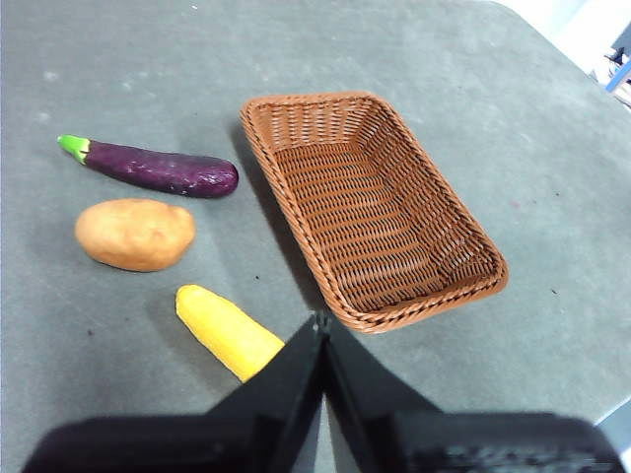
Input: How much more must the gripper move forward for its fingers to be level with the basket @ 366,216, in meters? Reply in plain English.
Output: The axial distance from the jaws to the basket @ 366,216 is 0.371 m.
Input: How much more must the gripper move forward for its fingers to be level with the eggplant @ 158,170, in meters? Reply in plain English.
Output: The axial distance from the jaws to the eggplant @ 158,170 is 0.316 m.
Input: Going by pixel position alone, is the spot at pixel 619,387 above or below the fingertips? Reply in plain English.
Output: In the photo, the spot at pixel 619,387 is below the fingertips.
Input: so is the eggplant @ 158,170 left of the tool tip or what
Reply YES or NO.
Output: YES.
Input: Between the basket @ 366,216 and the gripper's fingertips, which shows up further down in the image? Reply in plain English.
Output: In the image, the gripper's fingertips appear further down.
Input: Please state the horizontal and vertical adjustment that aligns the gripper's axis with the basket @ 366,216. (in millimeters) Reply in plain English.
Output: The sideways and vertical offset from the gripper's axis to the basket @ 366,216 is 49 mm to the right and 84 mm down.
